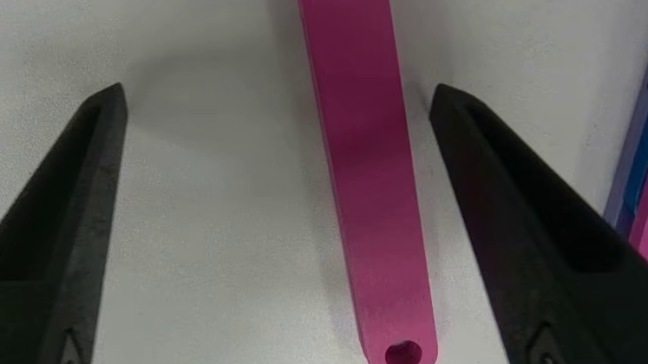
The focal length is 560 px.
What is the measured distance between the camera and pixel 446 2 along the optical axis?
0.122 m

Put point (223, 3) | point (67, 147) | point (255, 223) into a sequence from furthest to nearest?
point (255, 223) → point (223, 3) → point (67, 147)

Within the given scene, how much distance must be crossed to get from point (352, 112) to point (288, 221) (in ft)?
0.107

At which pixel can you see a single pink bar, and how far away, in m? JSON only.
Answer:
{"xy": [357, 104], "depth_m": 0.120}

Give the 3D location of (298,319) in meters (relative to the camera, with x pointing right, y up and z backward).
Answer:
(-0.007, -0.035, -0.147)

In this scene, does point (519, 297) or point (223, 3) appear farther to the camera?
point (223, 3)

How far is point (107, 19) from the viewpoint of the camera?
112 millimetres

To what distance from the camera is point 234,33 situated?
4.64 inches

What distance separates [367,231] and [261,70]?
0.143ft

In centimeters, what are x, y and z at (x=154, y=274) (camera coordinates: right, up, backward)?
(-4.2, -2.3, -13.6)

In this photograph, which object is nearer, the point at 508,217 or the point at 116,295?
the point at 508,217

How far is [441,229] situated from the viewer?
0.143 m

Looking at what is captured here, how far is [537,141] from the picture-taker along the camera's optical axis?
0.138 meters

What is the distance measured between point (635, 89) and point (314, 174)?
75 mm

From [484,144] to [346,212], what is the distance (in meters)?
0.037

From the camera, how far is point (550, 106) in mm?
135

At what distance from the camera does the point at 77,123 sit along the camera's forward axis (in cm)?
9.9

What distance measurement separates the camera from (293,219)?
136 mm
